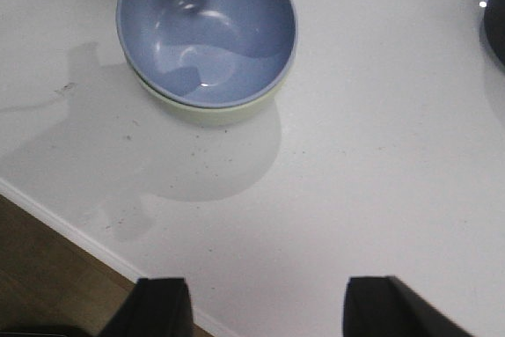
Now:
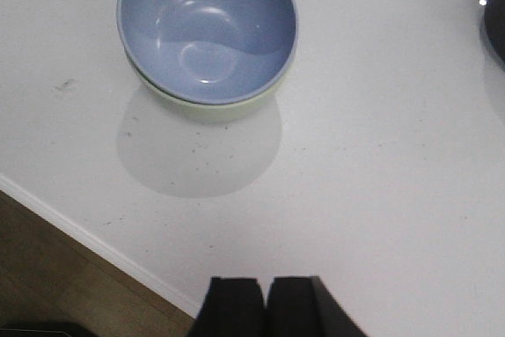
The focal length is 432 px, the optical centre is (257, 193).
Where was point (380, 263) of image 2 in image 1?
[380, 267]
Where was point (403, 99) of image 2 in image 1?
[403, 102]
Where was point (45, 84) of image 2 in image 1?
[44, 87]
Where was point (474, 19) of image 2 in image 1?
[474, 21]
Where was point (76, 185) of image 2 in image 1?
[75, 188]
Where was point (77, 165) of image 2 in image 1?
[77, 169]
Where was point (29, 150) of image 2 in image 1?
[28, 153]
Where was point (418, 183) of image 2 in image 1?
[418, 186]
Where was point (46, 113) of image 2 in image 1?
[45, 117]
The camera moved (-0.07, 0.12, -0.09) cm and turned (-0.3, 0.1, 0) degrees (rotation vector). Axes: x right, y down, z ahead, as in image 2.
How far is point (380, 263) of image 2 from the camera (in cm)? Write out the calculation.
Same point in image 1: (380, 267)
Lens distortion: small
With the camera's turn undone = (380, 267) rotated by (0.3, -0.1, 0) degrees = (379, 265)
Shift in y = 265 - 263 = 2 px, too small to triangulate
Depth ≈ 34.1 cm
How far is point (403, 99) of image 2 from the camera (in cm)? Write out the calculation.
Same point in image 1: (403, 102)
Lens distortion: small
With the camera's turn undone = (403, 102) rotated by (0.3, -0.1, 0) degrees = (402, 100)
Shift in x = 402 - 403 = -1 px, too small to triangulate
Depth ≈ 40.3 cm
